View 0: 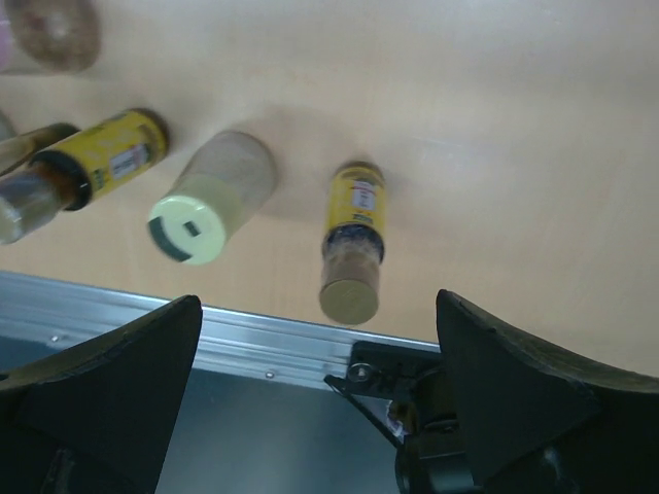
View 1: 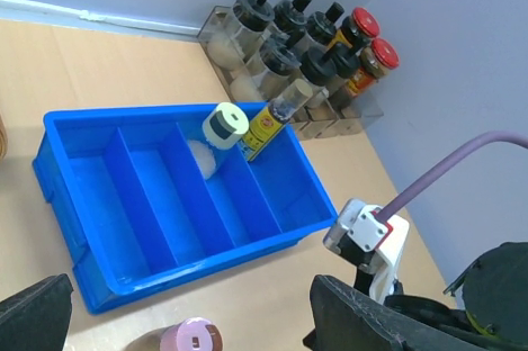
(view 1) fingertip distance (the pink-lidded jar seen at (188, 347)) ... 241 millimetres.
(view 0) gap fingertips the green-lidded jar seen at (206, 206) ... 110 millimetres.
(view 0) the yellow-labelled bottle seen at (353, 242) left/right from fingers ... Right 17 millimetres.
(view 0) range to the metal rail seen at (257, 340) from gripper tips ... 292 millimetres.
